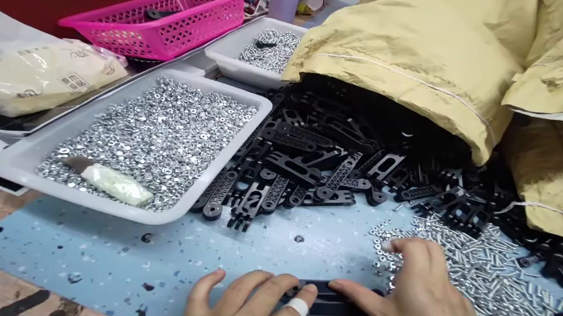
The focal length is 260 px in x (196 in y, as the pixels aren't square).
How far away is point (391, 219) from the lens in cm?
33.8

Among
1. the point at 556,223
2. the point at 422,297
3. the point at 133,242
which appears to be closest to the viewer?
the point at 422,297

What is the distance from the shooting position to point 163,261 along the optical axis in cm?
27.0

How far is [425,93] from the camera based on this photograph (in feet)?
0.926

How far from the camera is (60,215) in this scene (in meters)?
0.284

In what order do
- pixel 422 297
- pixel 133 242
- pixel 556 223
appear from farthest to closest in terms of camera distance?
pixel 556 223
pixel 133 242
pixel 422 297

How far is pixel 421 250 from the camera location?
0.759ft

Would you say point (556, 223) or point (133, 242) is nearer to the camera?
point (133, 242)

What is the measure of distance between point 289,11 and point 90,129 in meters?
0.606

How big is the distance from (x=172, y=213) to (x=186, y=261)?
0.078m

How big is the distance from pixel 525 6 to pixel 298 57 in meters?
0.420

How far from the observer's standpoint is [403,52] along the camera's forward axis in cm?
29.4

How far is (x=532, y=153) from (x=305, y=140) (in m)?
0.355

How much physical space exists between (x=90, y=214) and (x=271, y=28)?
0.549 m

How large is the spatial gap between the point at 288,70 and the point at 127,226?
0.324m

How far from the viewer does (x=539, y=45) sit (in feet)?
1.118

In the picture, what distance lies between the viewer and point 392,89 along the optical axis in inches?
11.20

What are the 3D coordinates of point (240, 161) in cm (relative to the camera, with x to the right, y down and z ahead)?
(-5.0, 0.5, 33.5)

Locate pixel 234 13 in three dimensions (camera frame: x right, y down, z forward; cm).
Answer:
(-8.1, -34.0, 44.7)

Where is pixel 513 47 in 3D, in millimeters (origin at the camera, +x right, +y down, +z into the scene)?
(409, -258, 417)

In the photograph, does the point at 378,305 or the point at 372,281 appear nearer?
the point at 378,305

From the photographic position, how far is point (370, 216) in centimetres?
33.7

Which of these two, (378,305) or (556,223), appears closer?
(378,305)
